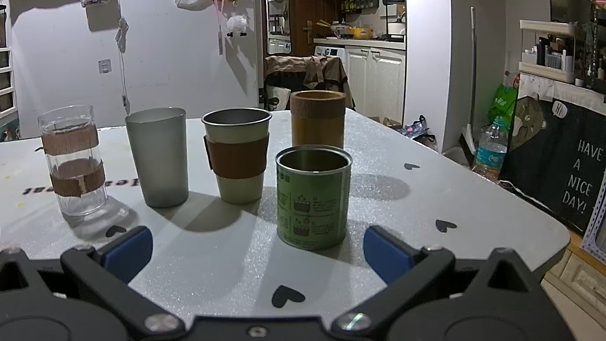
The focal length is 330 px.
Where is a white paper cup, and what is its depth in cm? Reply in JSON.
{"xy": [232, 127], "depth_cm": 35.7}
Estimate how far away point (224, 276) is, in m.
0.27
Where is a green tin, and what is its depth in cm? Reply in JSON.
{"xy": [313, 175], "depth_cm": 27.9}
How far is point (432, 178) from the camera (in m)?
0.43
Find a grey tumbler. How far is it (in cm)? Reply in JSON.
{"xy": [157, 131], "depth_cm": 35.5}
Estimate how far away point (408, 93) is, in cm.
194.4
